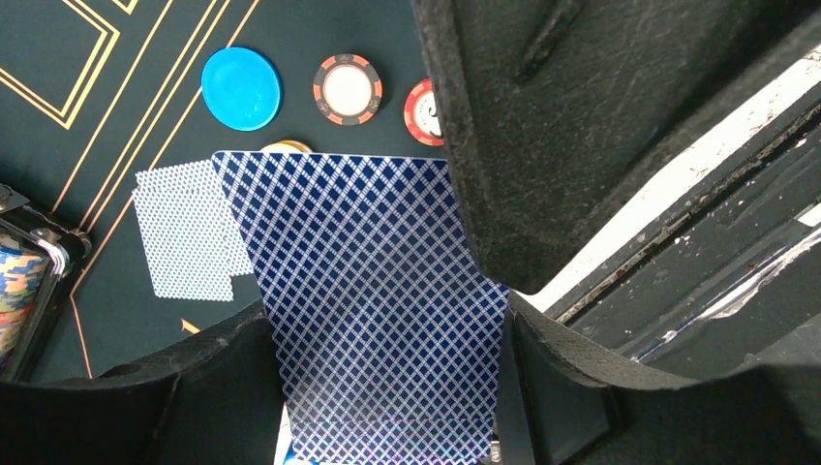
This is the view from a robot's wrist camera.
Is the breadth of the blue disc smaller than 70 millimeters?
Yep.
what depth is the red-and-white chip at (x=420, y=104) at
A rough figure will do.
Roughly 256 millimeters.
